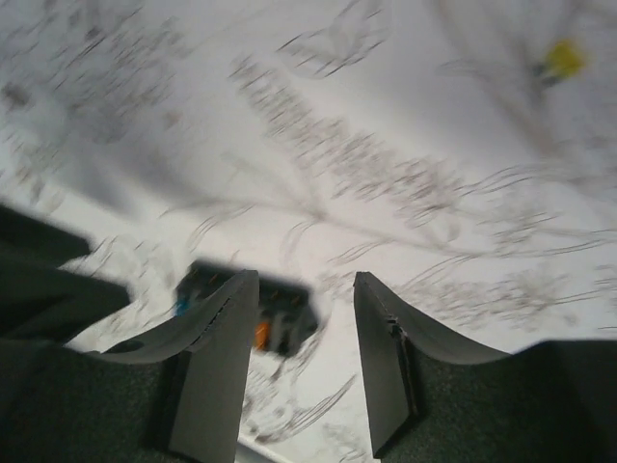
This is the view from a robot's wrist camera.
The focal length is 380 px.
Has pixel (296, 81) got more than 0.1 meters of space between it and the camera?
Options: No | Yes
Yes

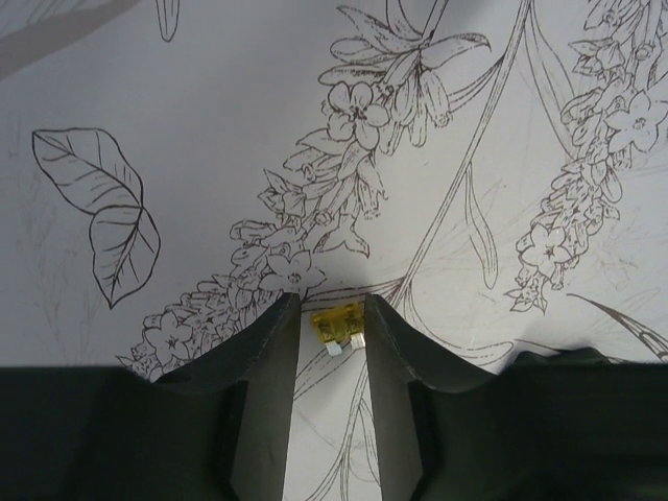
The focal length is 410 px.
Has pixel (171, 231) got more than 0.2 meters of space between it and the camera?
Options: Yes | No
No

